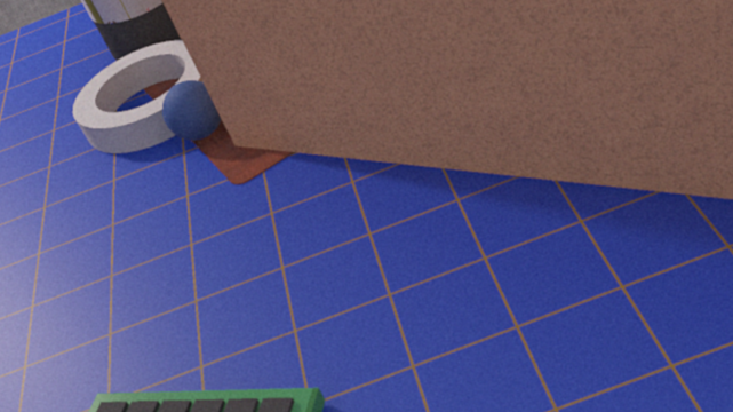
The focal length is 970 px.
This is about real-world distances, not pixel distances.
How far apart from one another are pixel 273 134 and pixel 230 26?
8.5 centimetres

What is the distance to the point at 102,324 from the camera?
581 mm

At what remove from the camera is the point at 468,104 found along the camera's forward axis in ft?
1.776

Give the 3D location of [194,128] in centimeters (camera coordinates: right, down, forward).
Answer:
(-12.0, -5.4, 68.1)

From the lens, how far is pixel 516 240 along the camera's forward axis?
20.59 inches

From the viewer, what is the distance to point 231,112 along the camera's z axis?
25.91 inches

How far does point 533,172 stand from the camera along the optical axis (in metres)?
0.553

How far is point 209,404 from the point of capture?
0.479 m

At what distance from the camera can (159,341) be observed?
0.553 m

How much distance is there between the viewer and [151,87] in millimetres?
792

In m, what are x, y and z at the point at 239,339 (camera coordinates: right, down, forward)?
(-0.070, 0.073, 0.533)

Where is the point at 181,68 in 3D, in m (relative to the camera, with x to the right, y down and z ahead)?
(-0.148, -0.110, 0.776)

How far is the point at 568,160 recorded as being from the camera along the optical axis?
533 mm

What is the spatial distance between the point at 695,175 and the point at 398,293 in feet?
0.541
